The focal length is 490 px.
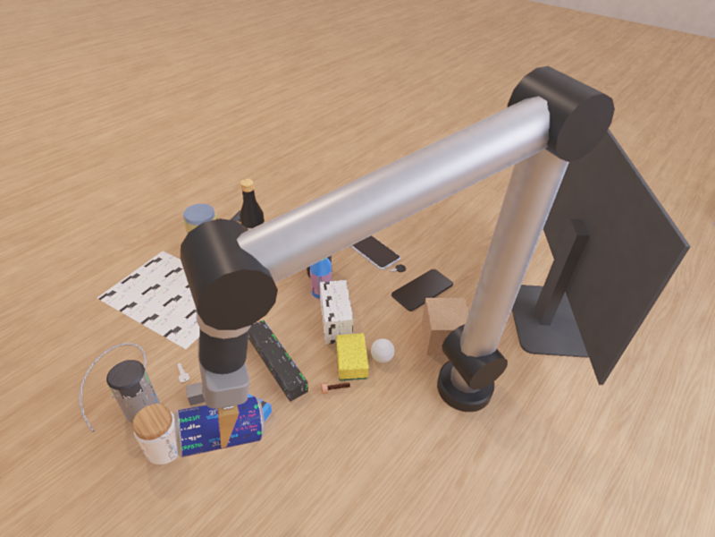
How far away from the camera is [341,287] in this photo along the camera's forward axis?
1.13m

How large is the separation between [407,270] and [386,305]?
5.63 inches

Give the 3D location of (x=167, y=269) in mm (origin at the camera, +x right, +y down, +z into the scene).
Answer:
(-496, 4, 1268)

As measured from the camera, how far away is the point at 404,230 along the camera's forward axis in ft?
4.65

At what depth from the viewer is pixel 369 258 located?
1311 millimetres

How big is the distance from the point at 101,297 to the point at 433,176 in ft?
3.18

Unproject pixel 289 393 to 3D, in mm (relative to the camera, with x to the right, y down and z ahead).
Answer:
(-136, 248, 966)

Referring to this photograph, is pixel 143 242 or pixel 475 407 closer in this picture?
pixel 475 407

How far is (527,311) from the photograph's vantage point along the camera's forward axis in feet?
3.86

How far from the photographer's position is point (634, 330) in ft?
2.59

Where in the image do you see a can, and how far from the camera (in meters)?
(131, 387), 0.870 meters

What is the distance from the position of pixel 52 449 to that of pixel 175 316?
0.36 m

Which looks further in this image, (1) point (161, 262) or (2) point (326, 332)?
(1) point (161, 262)

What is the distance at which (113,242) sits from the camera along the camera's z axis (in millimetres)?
1346

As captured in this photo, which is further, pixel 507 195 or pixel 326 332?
pixel 326 332

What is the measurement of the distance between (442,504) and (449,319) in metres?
0.37

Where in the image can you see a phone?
(376, 252)

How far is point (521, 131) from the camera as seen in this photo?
0.58 meters

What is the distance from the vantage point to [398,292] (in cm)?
121.8
